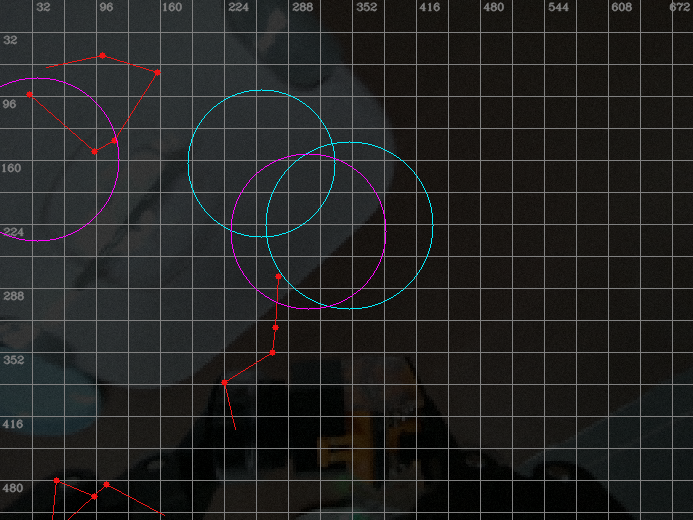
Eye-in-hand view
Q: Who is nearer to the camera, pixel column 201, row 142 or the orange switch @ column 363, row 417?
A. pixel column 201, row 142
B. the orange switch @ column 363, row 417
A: B. the orange switch @ column 363, row 417
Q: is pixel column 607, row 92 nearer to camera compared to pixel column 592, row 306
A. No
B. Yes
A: B. Yes
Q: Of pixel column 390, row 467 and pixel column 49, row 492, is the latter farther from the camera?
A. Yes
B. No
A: B. No
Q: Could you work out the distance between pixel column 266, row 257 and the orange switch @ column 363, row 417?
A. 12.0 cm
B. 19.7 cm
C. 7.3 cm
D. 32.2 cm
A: B. 19.7 cm
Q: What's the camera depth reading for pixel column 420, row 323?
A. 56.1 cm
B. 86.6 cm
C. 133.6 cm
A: A. 56.1 cm
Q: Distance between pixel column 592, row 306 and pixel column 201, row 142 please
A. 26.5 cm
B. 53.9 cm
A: B. 53.9 cm
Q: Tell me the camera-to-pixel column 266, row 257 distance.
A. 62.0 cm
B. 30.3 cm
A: B. 30.3 cm
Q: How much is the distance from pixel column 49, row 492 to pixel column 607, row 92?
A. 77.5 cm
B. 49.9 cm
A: B. 49.9 cm
